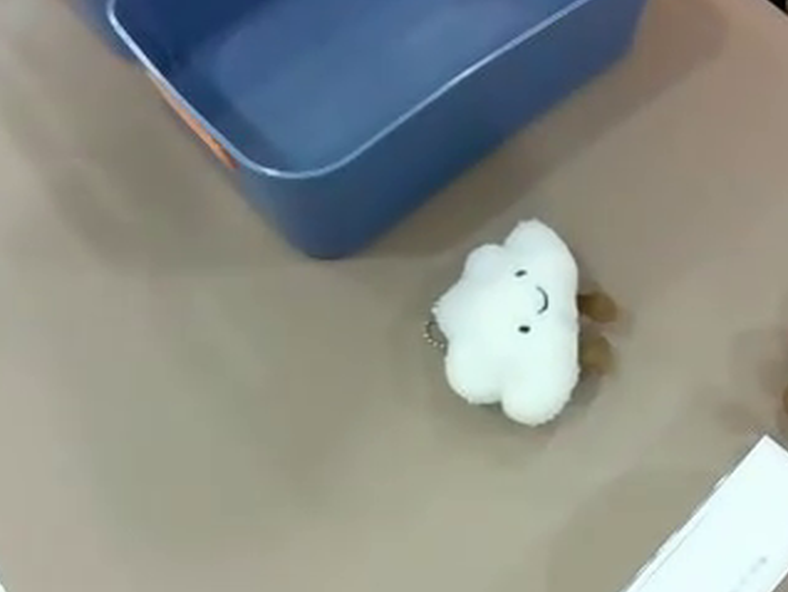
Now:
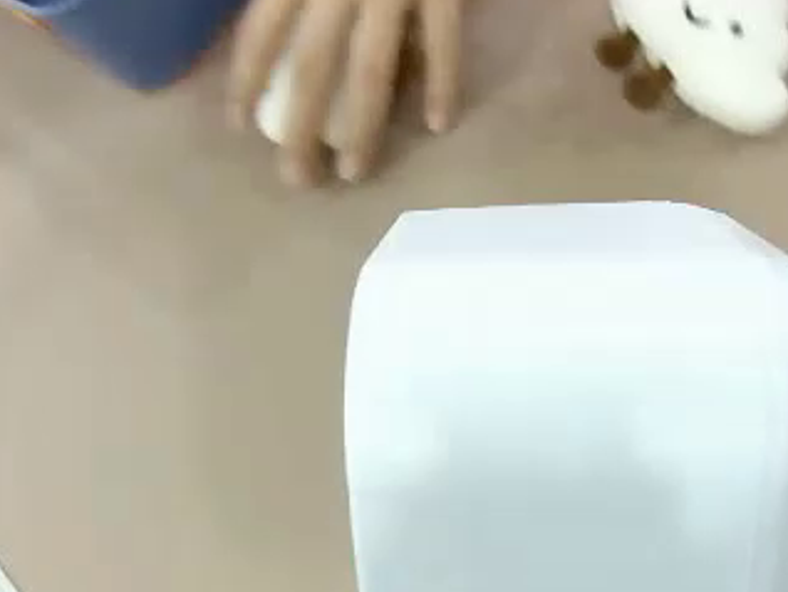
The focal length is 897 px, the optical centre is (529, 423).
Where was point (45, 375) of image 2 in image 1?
[163, 540]
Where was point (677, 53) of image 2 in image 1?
out of view
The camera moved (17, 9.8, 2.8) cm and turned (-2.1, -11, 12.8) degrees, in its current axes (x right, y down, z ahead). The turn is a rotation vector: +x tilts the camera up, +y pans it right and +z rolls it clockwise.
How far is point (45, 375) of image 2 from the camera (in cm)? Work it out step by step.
Same point in image 1: (163, 540)
Lens distortion: too large to triangulate
Depth by eye ≈ 42.4 cm
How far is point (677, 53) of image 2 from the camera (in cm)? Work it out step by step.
Same point in image 1: out of view, so can't triangulate
Depth by eye ≈ 36.0 cm
